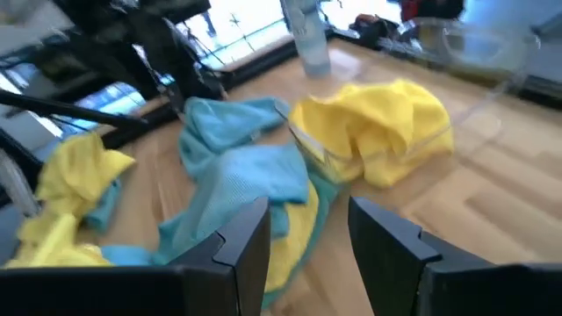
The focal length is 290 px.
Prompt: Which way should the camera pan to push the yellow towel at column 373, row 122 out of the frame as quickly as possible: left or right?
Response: left

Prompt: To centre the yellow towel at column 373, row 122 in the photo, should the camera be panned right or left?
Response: right

